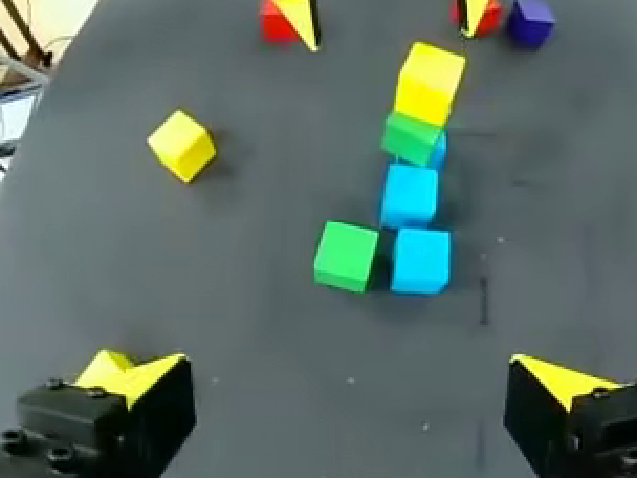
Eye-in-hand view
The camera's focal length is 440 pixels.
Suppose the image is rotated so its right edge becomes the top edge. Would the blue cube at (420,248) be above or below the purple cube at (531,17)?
below

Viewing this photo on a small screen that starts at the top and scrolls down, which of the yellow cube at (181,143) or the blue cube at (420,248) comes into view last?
the blue cube

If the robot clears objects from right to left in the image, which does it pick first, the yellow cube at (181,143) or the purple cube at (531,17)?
the purple cube

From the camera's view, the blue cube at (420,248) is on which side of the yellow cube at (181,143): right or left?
right

